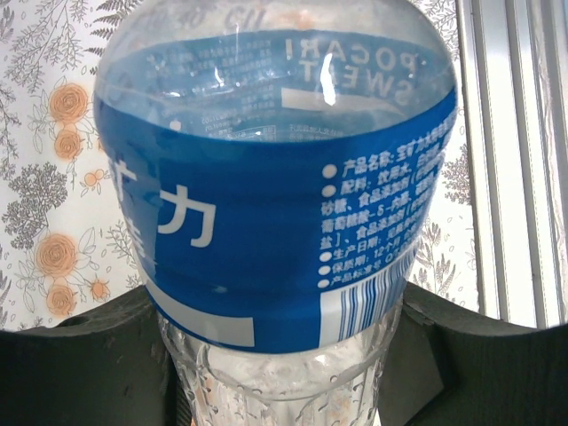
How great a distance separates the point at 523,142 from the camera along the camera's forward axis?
30.2cm

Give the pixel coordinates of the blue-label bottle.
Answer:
(328, 75)

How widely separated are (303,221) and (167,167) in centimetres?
2.0

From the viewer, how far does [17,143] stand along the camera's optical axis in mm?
336

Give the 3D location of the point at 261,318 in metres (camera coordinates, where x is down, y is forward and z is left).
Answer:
(0.016, 0.052, 0.003)

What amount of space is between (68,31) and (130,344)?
386mm

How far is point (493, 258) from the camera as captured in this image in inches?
11.63

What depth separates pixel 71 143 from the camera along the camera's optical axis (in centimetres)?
33.2

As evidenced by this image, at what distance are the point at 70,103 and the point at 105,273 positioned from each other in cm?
17.0

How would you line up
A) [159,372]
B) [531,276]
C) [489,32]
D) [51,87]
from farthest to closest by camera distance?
[51,87] > [489,32] > [531,276] > [159,372]

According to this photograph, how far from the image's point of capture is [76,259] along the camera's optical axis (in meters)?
0.321

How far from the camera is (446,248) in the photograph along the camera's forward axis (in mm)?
298

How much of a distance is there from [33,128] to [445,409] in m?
0.403

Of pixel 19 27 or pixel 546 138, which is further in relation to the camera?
pixel 19 27

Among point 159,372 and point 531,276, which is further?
point 531,276

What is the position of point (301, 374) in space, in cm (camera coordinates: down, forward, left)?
(2.8, 6.1, -0.4)

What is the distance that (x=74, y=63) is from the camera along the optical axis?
1.113 feet

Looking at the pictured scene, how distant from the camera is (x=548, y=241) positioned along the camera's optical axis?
0.293 meters
